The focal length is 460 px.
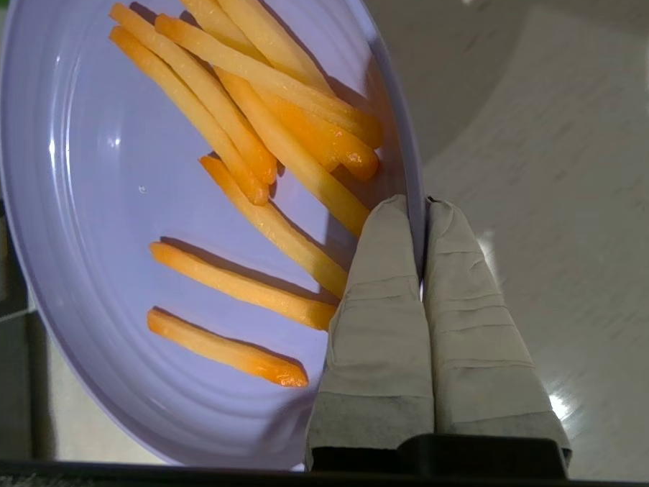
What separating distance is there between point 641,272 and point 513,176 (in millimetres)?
73

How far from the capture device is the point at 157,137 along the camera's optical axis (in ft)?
0.647

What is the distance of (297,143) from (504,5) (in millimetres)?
126

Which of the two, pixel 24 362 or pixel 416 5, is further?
pixel 24 362

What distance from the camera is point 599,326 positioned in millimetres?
211

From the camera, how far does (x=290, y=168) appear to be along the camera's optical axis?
153 mm

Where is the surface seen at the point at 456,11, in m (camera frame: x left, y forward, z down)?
(-0.061, 0.208, -0.108)

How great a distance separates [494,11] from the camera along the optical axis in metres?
0.202

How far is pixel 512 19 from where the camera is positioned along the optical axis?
0.652ft

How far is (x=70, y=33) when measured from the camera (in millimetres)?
194

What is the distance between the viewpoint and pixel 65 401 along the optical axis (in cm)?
46.7

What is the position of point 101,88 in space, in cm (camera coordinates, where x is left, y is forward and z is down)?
(9.3, 20.2, -6.5)

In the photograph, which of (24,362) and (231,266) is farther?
(24,362)

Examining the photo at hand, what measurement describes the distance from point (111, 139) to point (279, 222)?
0.314 ft

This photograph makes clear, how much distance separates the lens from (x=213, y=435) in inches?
7.46

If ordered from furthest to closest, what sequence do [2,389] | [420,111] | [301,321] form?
[2,389], [420,111], [301,321]

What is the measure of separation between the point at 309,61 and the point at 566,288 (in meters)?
0.161

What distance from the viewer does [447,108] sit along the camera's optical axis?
22.2cm

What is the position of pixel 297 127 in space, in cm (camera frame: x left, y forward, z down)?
(0.8, 15.1, -3.7)

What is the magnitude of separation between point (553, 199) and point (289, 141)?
13.4cm

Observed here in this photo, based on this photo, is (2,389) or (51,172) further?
(2,389)

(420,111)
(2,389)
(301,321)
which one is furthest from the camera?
(2,389)

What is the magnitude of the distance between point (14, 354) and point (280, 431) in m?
0.328
